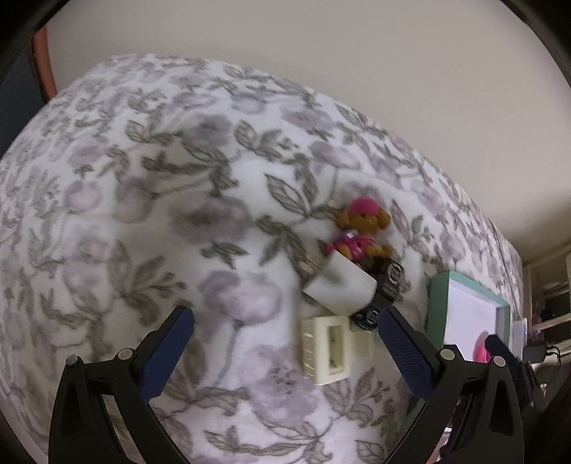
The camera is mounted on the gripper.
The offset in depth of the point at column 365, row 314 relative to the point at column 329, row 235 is -3.5 centimeters.
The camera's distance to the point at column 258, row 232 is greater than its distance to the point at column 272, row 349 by 3.2 centimeters.
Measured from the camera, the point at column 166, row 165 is 19.3 centimeters away.
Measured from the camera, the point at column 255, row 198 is 20.2 centimeters away.
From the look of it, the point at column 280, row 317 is 16.9 centimeters from the camera.
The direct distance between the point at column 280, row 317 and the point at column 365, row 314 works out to 7.2 centimeters.
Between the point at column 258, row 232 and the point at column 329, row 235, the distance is 6.8 centimeters.
